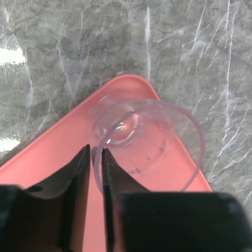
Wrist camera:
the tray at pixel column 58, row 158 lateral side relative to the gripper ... left
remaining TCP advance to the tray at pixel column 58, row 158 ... 32 mm
